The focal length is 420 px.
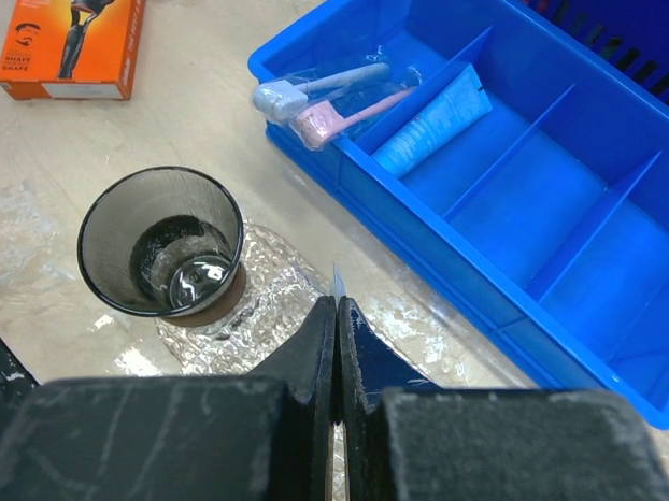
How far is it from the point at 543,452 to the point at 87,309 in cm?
34.6

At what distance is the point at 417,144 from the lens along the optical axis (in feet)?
1.115

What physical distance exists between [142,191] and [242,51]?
229 mm

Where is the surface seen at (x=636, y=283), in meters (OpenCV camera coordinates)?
(0.245, 0.027, 0.336)

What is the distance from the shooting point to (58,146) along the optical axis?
35.7 centimetres

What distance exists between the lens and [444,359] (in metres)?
0.313

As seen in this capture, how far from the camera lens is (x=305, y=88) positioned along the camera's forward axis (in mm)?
271

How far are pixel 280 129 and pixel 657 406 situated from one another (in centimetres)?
31.4

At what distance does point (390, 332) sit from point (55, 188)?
0.960ft

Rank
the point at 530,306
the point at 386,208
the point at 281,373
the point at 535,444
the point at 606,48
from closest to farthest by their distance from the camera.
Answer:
the point at 535,444 → the point at 281,373 → the point at 530,306 → the point at 386,208 → the point at 606,48

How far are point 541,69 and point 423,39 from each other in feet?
0.398

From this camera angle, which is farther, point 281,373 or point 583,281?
point 583,281

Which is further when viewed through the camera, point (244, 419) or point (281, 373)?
point (281, 373)

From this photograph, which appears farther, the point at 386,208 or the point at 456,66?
the point at 456,66

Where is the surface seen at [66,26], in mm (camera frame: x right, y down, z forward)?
(-235, -196, 373)

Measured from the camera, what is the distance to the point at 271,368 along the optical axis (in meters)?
0.084

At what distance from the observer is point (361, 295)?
326 mm

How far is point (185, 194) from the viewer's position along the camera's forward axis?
0.246 meters

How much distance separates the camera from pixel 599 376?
0.232 metres

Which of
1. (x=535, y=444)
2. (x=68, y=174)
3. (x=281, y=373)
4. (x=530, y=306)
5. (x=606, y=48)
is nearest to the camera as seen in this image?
(x=535, y=444)

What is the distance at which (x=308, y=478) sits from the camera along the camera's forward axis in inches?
2.36

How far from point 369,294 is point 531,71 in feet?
0.748

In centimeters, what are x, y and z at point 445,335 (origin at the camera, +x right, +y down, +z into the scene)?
(8.5, 6.5, 31.9)
